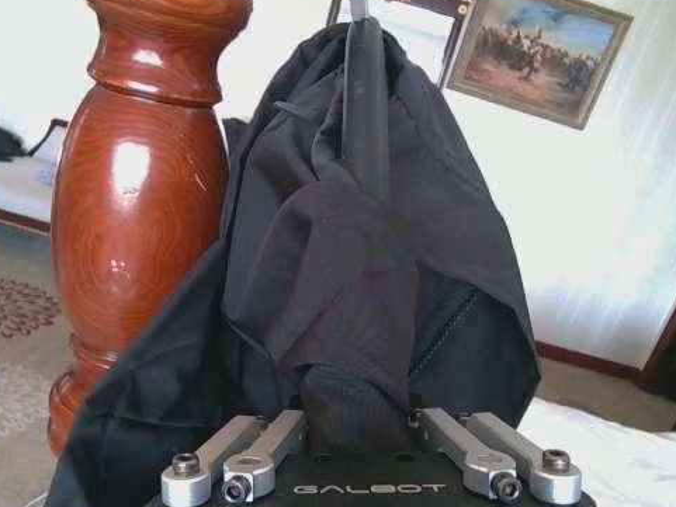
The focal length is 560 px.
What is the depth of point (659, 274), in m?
3.416
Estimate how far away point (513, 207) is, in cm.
332.5
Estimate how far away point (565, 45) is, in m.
3.020
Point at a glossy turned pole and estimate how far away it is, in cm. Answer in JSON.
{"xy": [141, 183], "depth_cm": 24.5}
